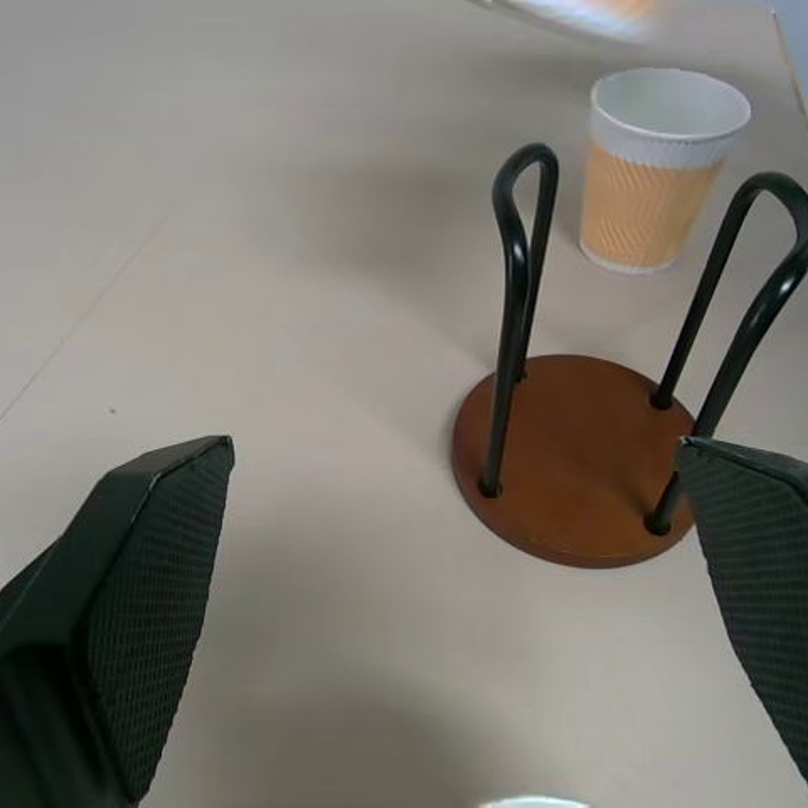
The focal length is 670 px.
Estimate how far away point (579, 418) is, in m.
0.284
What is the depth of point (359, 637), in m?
0.235
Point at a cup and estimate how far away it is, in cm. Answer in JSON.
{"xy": [632, 175], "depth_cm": 31.5}
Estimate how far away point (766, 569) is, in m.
0.081
